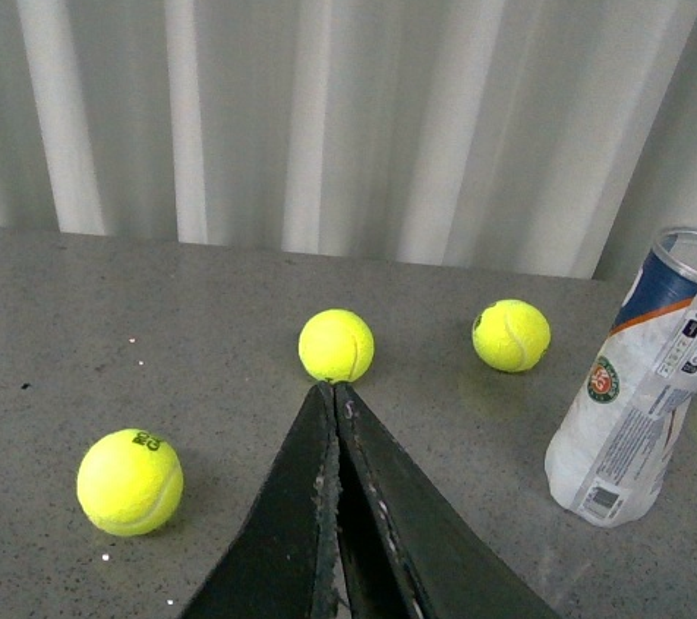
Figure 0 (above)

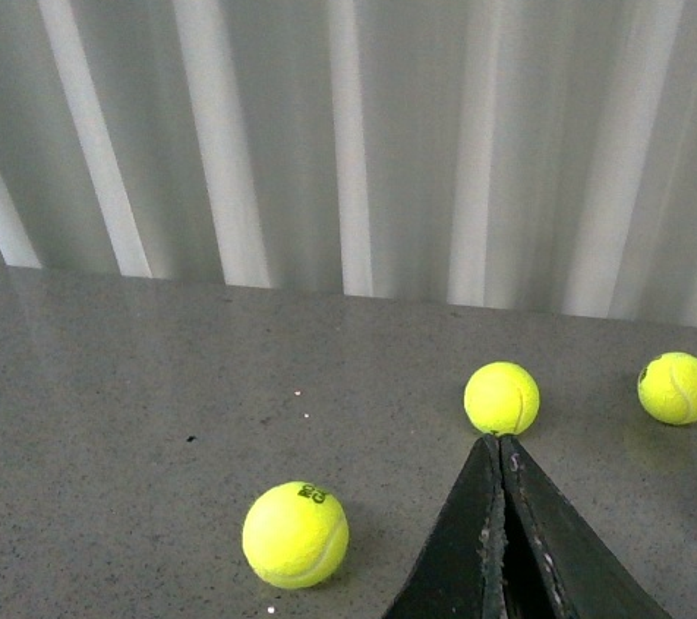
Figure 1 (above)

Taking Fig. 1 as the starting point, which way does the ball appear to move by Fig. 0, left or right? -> Left
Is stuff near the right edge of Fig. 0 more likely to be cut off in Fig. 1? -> Yes
